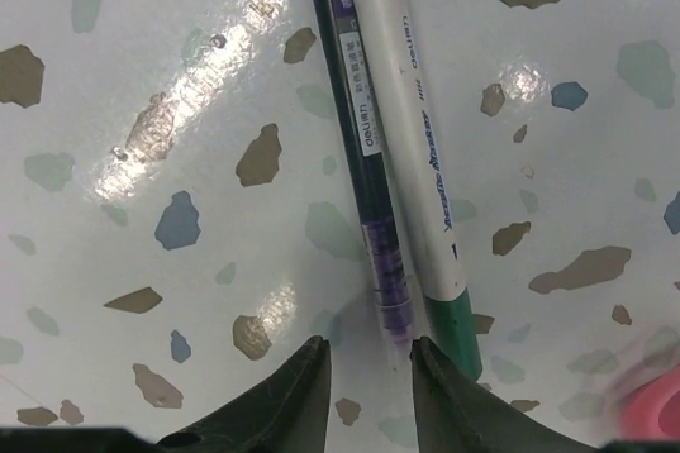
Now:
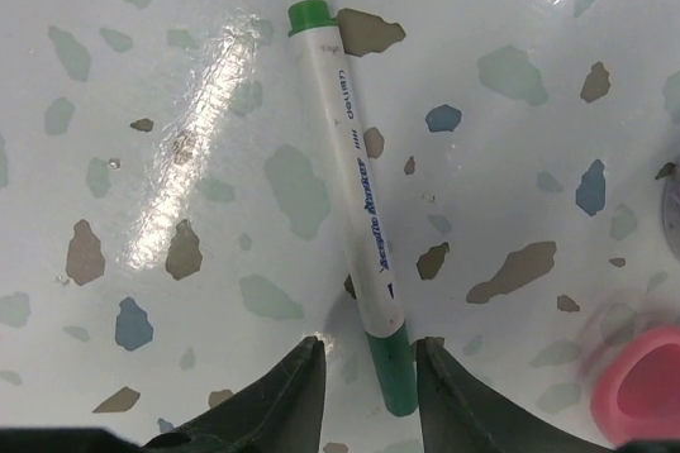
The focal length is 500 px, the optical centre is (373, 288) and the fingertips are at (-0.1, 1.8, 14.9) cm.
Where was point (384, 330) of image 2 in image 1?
[443, 293]
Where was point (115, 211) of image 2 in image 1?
[202, 94]
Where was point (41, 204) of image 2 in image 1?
[122, 62]
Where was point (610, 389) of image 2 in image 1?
[653, 408]
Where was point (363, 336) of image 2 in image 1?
[419, 294]
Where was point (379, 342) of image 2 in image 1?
[435, 304]
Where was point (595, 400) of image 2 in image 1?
[629, 417]
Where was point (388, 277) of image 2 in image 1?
[451, 238]
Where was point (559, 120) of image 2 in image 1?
[675, 130]
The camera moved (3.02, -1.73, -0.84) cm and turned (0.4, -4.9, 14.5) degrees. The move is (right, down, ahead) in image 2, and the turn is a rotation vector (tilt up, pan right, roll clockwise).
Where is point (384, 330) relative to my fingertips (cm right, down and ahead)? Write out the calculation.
Same point in image 1: (443, 293)
Lens distortion: small
Corrected for the turn = (443, 293) rotated by (-0.4, 4.9, -14.5) degrees = (486, 273)
Shift in x = 486 − 384 = 102 px
Pixels from centre = 486 − 373 = 113 px
Depth = (focal length × move right − pixels from centre × move ahead) ÷ shift = (500 × 3.02 − 113 × (-0.84)) ÷ 102 = (1510 − (-94.92)) ÷ 102 = 1604.92 ÷ 102 = 15.7 cm
Right of the camera = (x − centre x) × depth ÷ focal length = (384 − 373) × 15.7 ÷ 500 = 0.3 cm
Down from the camera = (y − centre y) × depth ÷ focal length = (330 − 288) × 15.7 ÷ 500 = 1.3 cm
Offset = (right, down, depth) − fingertips = (0.3, 1.3, 15.7) − (-0.1, 1.8, 14.9) = (0.4, -0.5, 0.8) cm
Between the fingers? maybe
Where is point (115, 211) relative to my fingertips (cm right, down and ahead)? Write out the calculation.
Same point in image 1: (202, 94)
Lens distortion: small
Corrected for the turn = (202, 94) rotated by (-0.4, 4.9, -14.5) degrees = (208, 146)
Shift in x = 208 − 115 = 93 px
Pixels from centre = 208 − 373 = -165 px
Depth = (focal length × move right − pixels from centre × move ahead) ÷ shift = (500 × 3.02 − (-165) × (-0.84)) ÷ 93 = (1510 − 138.6) ÷ 93 = 1371.4 ÷ 93 = 14.7 cm
Right of the camera = (x − centre x) × depth ÷ focal length = (115 − 373) × 14.7 ÷ 500 = -7.6 cm
Down from the camera = (y − centre y) × depth ÷ focal length = (211 − 288) × 14.7 ÷ 500 = -2.3 cm
Offset = (right, down, depth) − fingertips = (-7.6, -2.3, 14.7) − (-0.1, 1.8, 14.9) = (-7.5, -4.1, -0.2) cm
Between the fingers? no
